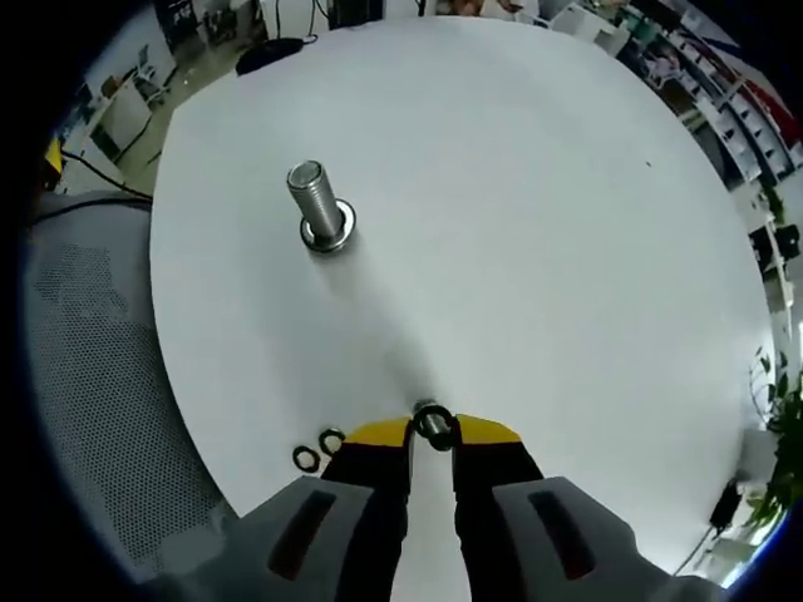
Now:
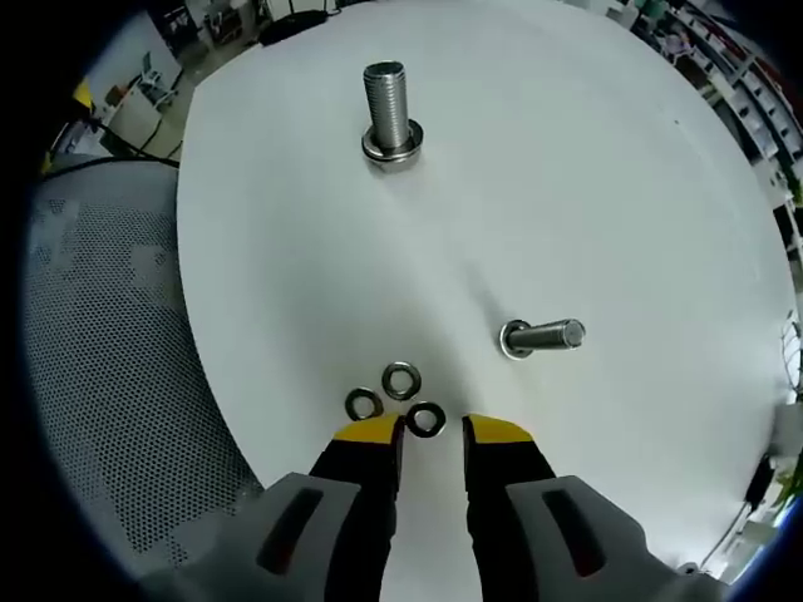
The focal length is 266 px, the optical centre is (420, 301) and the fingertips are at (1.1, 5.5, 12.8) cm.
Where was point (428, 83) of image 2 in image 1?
[385, 140]
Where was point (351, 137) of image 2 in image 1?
[293, 218]
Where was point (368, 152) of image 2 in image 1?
[304, 239]
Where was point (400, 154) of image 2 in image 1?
[333, 244]
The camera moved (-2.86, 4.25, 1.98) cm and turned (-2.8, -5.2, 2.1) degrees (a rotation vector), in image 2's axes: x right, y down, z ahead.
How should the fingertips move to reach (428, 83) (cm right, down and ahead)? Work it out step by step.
Match in image 1: (385, 140)
Lens distortion: too large to triangulate
Depth by eye ≈ 16.6 cm
Right of the camera ≈ 0.6 cm
Down from the camera ≈ -18.1 cm
Offset = (right, down, depth) − fingertips = (0.6, -18.1, 16.6) − (1.1, 5.5, 12.8) = (-0.5, -23.6, 3.8) cm
If I closed now, would that point be between the fingertips? no
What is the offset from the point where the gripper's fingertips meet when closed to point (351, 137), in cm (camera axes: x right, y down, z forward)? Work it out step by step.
Match in image 1: (293, 218)
Lens distortion: too large to triangulate
Depth by eye ≈ 15.5 cm
Right of the camera ≈ -4.8 cm
Down from the camera ≈ -11.4 cm
Offset = (right, down, depth) − fingertips = (-4.8, -11.4, 15.5) − (1.1, 5.5, 12.8) = (-5.9, -16.9, 2.7) cm
If I closed now, would that point be between the fingertips? no
